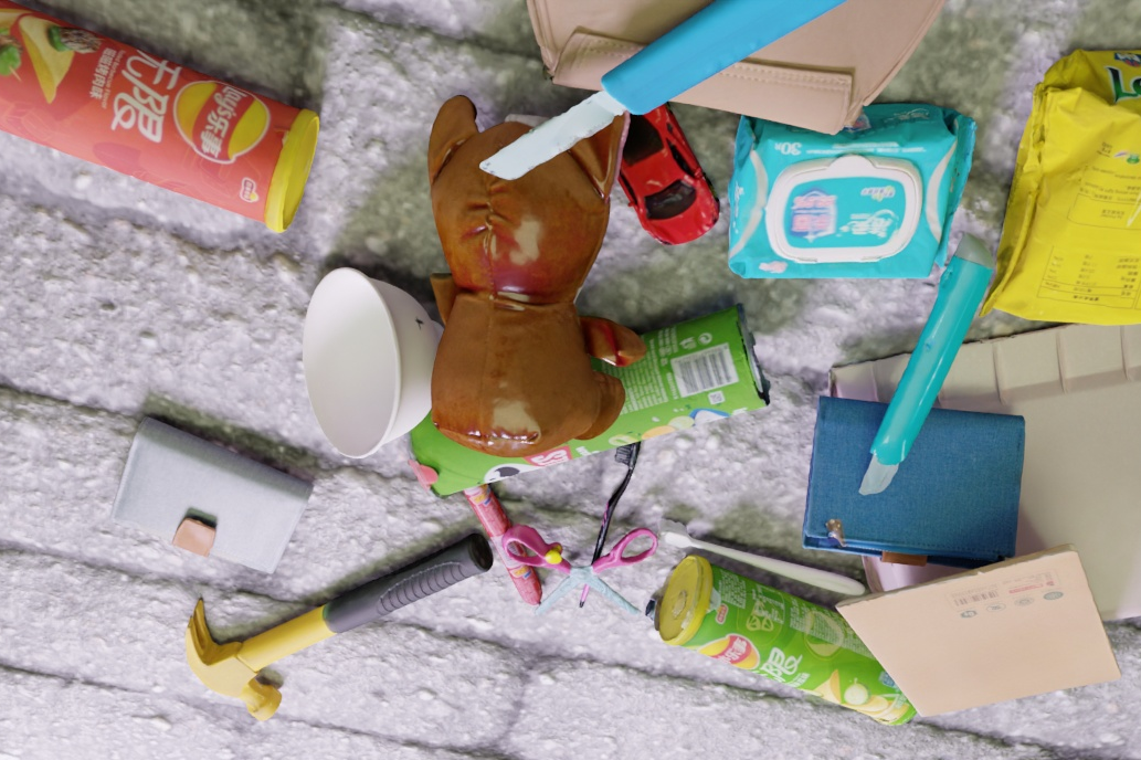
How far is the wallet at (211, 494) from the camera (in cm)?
75.8
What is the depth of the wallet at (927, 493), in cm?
66.5
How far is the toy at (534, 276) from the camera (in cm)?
57.6
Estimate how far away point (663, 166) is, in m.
0.57
